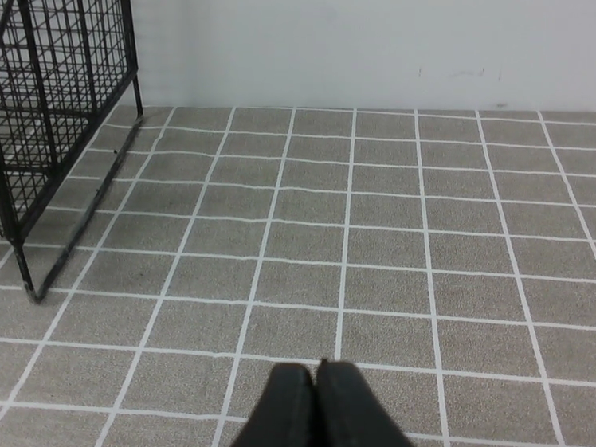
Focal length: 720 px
The range from the camera to point (465, 306) is 38.4 cm.
The range from the camera to point (519, 17) is 55.7 cm.
The range from the camera to point (15, 225) is 38.1 cm.
The range from the camera to point (480, 331) is 36.7 cm.
The range from the camera to point (479, 324) is 37.1 cm.
